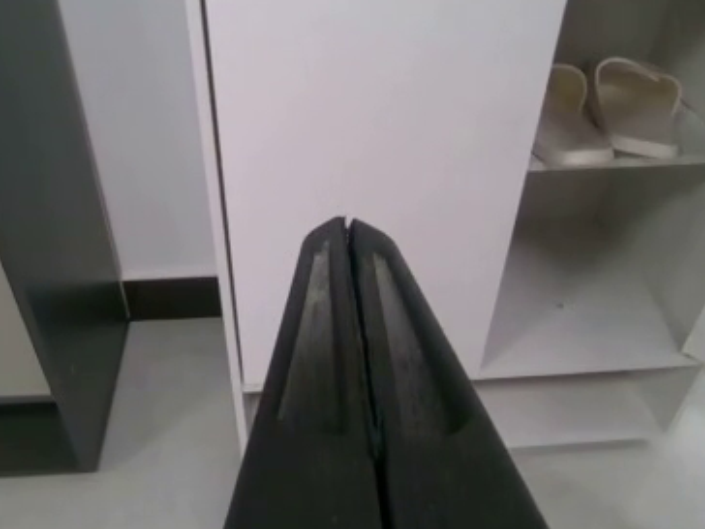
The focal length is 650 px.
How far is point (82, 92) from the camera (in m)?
0.732
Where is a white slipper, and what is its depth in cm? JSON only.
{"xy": [636, 93], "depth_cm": 64.9}
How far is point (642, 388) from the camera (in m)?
0.768
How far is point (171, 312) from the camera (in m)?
0.943
